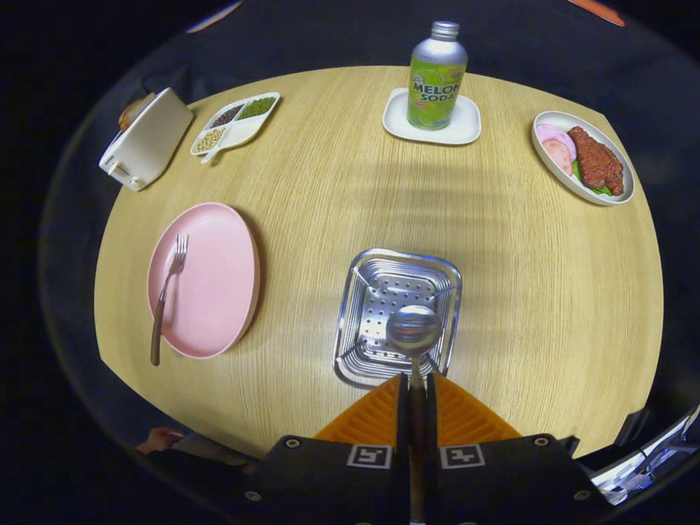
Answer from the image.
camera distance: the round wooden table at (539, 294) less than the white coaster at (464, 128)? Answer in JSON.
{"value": true}
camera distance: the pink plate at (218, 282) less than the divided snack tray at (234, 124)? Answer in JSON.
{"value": true}
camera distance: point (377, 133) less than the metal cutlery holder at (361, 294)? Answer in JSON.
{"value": false}
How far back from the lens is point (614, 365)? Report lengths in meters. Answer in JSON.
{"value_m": 0.173}
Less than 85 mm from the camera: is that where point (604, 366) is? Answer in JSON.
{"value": false}
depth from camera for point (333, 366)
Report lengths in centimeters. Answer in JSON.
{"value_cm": 25.7}
